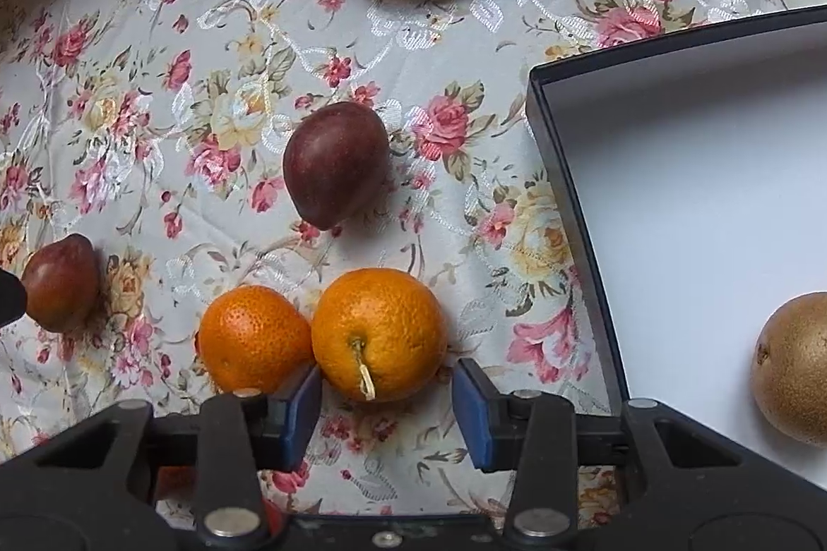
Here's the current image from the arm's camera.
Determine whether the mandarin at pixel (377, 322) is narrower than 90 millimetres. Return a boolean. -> true
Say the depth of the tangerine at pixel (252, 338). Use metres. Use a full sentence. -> The tangerine at pixel (252, 338) sits 0.153 metres from the camera.
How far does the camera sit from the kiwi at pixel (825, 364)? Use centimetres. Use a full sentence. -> The depth of the kiwi at pixel (825, 364) is 11.2 centimetres.
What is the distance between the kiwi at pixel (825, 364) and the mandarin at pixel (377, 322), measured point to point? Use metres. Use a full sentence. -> Going straight from the kiwi at pixel (825, 364) to the mandarin at pixel (377, 322) covers 0.136 metres.
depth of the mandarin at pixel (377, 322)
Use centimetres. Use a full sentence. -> The mandarin at pixel (377, 322) has a depth from the camera of 14.6 centimetres.
